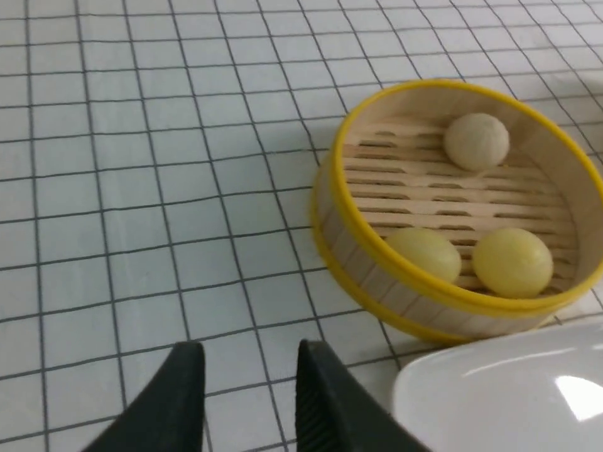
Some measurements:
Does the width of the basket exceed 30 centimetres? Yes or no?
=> no
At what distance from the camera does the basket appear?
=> The camera is 39 centimetres from the basket.
